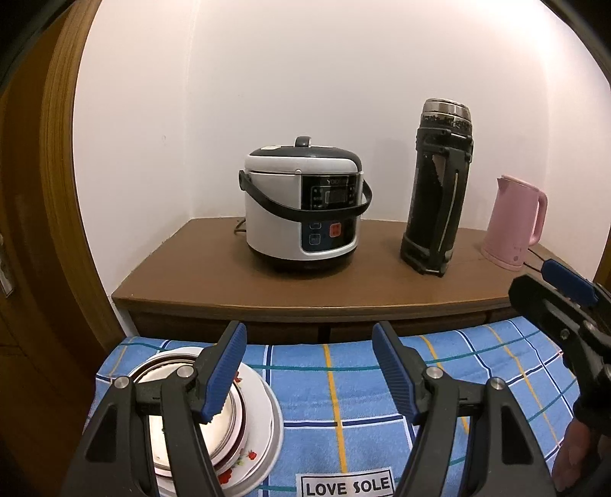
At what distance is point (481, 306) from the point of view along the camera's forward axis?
34.9cm

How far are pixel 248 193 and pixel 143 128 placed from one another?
0.30m

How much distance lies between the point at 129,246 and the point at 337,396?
1.458ft

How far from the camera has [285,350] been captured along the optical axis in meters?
0.31

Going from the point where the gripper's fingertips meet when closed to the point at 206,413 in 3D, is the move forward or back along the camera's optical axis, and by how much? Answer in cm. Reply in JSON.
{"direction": "back", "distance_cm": 7.1}

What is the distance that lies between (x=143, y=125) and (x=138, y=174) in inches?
4.25

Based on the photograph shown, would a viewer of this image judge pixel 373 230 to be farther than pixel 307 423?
Yes

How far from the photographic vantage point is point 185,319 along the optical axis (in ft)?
1.09

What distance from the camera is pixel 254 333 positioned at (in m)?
0.34

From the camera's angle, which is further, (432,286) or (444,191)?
(432,286)

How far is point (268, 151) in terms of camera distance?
32.1 centimetres

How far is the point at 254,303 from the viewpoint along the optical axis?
32.8 cm

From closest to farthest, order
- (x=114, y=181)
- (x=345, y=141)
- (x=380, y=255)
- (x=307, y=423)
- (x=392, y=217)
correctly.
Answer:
(x=307, y=423) → (x=114, y=181) → (x=380, y=255) → (x=345, y=141) → (x=392, y=217)

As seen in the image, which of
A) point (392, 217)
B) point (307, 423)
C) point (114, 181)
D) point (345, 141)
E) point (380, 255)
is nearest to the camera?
point (307, 423)

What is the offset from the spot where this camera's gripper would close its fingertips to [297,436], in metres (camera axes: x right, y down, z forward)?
(-0.010, 0.149, 0.069)

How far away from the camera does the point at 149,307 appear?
31.7 cm

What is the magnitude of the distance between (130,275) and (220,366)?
0.42m

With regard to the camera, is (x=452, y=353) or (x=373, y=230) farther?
(x=373, y=230)

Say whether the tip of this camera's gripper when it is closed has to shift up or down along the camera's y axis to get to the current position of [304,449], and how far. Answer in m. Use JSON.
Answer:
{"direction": "down", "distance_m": 0.157}

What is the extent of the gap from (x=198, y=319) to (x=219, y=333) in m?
0.04

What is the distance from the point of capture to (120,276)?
0.33 metres

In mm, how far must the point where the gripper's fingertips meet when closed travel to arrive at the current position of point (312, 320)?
209

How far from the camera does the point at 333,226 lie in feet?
1.17

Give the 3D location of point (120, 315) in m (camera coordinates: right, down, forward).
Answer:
(-0.342, 0.095, 0.323)

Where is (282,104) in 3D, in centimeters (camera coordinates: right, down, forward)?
(-6.6, -42.4, 52.2)

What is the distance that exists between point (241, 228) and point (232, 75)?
0.44m

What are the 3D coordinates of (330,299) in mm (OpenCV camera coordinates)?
(36, 53, 344)
